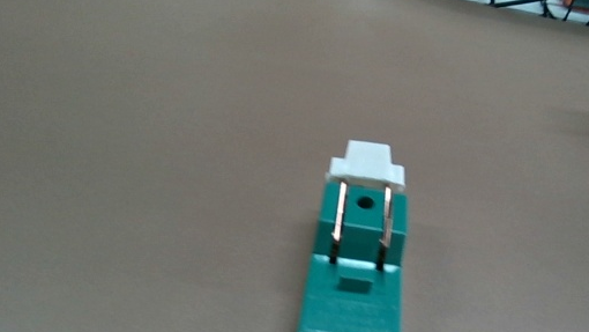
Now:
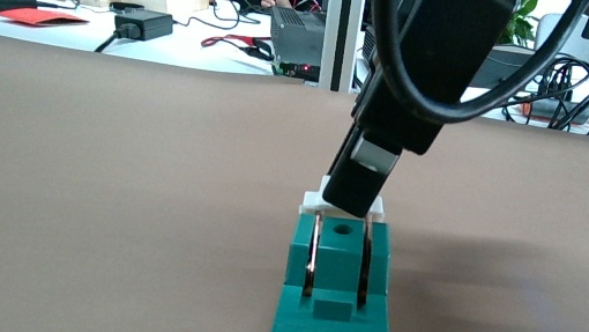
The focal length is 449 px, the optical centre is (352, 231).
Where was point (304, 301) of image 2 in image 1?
[330, 269]
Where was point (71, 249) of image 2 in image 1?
[115, 197]
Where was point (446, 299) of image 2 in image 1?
[456, 246]
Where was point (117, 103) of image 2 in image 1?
[130, 10]
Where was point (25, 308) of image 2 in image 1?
[89, 260]
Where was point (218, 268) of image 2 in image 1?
[249, 216]
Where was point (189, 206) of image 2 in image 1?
[217, 144]
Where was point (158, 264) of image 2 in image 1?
[195, 212]
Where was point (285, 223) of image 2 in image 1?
[309, 163]
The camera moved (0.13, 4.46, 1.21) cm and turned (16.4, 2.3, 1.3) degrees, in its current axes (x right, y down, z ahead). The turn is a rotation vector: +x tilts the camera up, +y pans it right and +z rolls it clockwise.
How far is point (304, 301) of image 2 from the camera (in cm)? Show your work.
Same point in image 1: (330, 269)
Lens distortion: small
Without the rotation = (330, 269) rotated by (-16.4, -2.3, -1.3) degrees = (312, 407)
Disparity in y = 407 − 301 = 106 px
Pixels from centre = 407 − 231 = 176 px
Depth = (focal length × move down − pixels from centre × move ahead) ÷ disparity = (449 × 4.46 − 176 × 1.21) ÷ 106 = (2002.54 − 212.96) ÷ 106 = 1789.58 ÷ 106 = 16.9 cm
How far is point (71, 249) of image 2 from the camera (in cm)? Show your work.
Same point in image 1: (115, 197)
Lens distortion: small
Without the rotation = (115, 197) rotated by (-16.4, -2.3, -1.3) degrees = (87, 334)
Disparity in y = 334 − 249 = 85 px
Pixels from centre = 334 − 231 = 103 px
Depth = (focal length × move down − pixels from centre × move ahead) ÷ disparity = (449 × 4.46 − 103 × 1.21) ÷ 85 = (2002.54 − 124.63) ÷ 85 = 1877.91 ÷ 85 = 22.1 cm
